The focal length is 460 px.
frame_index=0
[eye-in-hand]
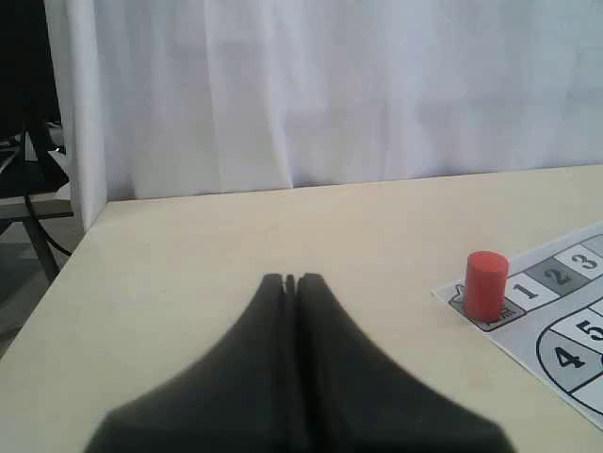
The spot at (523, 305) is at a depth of 43.6 cm.
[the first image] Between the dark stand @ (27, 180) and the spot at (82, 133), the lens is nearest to the spot at (82, 133).
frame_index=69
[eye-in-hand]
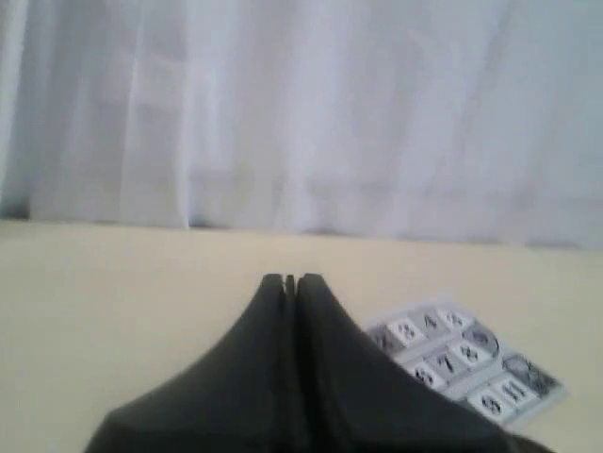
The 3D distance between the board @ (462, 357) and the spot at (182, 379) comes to 61.0 cm.
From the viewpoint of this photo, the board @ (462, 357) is 60.7 cm away.
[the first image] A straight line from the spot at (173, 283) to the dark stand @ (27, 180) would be 44.9 cm long.
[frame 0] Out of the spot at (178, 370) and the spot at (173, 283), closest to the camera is the spot at (178, 370).
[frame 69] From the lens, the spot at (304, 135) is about 71.8 cm away.
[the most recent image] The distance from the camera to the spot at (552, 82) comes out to 76.3 cm.
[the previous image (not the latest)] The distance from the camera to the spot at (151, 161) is 65.5 cm.
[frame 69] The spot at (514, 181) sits 84.5 cm from the camera.
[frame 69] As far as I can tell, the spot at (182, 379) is 6.8 cm from the camera.
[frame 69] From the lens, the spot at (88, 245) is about 67.8 cm away.
